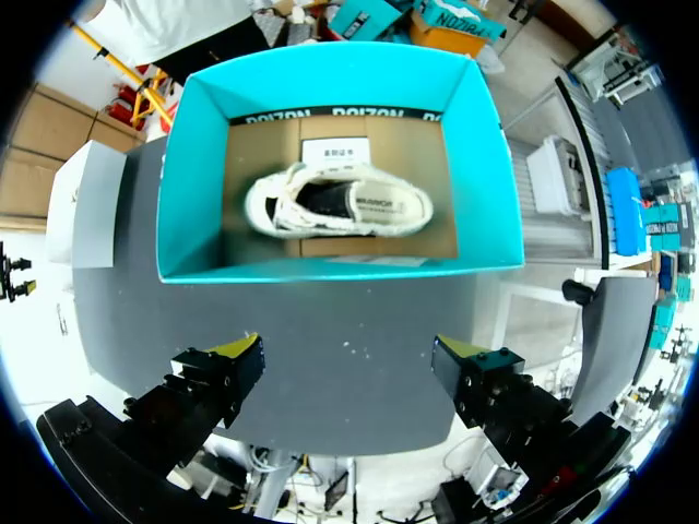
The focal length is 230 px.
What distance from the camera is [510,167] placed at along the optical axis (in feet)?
0.640

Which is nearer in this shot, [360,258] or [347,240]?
[360,258]

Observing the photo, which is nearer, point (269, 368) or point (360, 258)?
point (360, 258)

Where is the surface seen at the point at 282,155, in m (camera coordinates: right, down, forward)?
(-0.108, -0.168, 0.341)

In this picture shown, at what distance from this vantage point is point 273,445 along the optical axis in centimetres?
35.1

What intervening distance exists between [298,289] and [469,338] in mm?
305

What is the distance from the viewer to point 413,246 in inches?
13.45

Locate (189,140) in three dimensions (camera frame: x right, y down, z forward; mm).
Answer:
(-217, -161, 229)

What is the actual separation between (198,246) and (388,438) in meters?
0.480

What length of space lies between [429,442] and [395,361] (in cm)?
24.2

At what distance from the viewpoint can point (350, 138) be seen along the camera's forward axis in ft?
1.122

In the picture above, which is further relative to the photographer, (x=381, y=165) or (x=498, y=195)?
(x=381, y=165)

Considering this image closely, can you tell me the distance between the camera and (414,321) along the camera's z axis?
35.0 centimetres

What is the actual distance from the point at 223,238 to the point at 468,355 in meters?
0.370

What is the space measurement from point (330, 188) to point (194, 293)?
30.4 centimetres

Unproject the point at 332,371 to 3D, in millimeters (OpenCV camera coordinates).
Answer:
(-27, 188, 350)

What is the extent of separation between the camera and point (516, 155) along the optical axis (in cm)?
43.0

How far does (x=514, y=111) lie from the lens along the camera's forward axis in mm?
403

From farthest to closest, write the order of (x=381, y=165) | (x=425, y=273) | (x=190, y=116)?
(x=381, y=165) → (x=190, y=116) → (x=425, y=273)

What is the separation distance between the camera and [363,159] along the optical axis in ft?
1.126

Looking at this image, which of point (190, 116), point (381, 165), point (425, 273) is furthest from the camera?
point (381, 165)

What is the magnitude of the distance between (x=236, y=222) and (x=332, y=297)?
0.197m

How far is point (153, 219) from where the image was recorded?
346 mm
